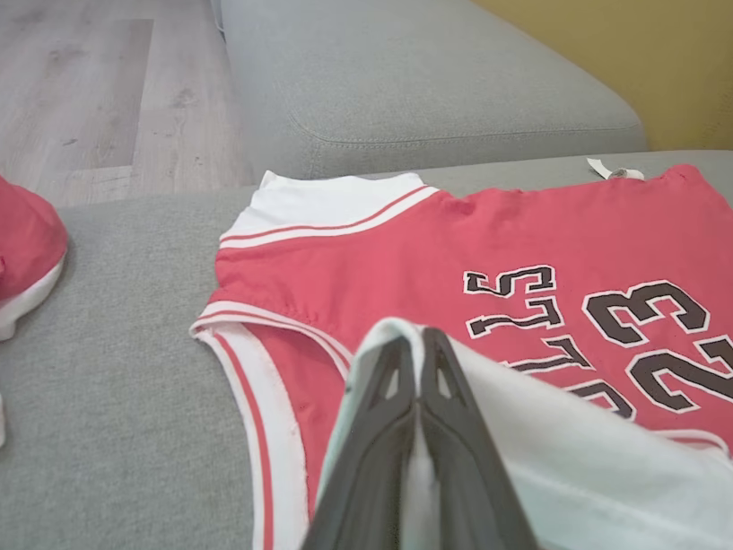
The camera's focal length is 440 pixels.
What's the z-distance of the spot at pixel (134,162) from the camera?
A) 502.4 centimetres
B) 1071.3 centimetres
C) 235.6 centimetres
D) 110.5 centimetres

D) 110.5 centimetres

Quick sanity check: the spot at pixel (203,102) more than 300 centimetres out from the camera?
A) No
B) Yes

A) No

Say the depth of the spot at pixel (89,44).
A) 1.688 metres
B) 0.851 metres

A) 1.688 metres

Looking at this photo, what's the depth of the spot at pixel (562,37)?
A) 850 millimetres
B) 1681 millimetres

A) 850 millimetres

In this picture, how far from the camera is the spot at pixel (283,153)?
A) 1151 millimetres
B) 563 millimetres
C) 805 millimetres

B) 563 millimetres

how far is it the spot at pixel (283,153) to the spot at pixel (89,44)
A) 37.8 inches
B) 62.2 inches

B) 62.2 inches

